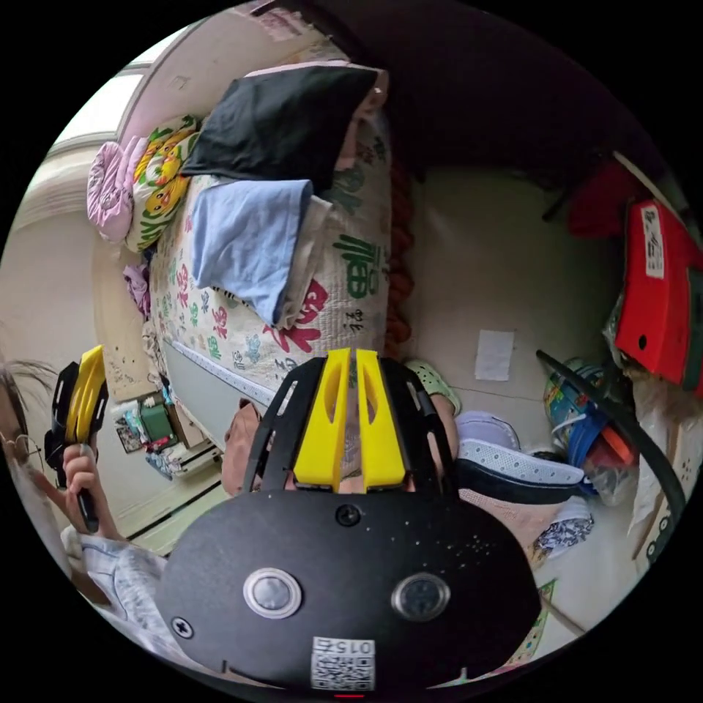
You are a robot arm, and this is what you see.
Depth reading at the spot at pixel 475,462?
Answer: 46.7 centimeters
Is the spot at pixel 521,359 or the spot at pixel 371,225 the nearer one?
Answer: the spot at pixel 371,225
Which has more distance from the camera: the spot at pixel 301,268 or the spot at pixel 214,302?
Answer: the spot at pixel 214,302
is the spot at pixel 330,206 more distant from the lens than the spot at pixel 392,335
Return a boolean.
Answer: false
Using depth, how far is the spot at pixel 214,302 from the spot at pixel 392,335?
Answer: 71.6 centimeters
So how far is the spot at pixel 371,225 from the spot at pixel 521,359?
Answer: 79.9 centimeters
